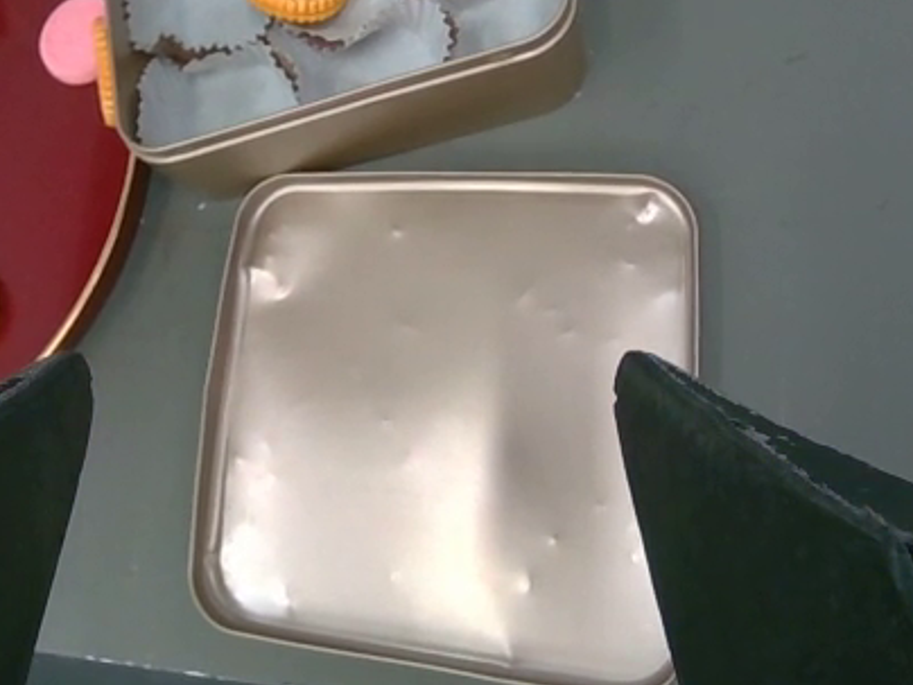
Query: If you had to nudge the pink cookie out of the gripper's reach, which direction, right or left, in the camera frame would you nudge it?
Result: Left
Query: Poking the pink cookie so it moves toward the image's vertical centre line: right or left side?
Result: Left
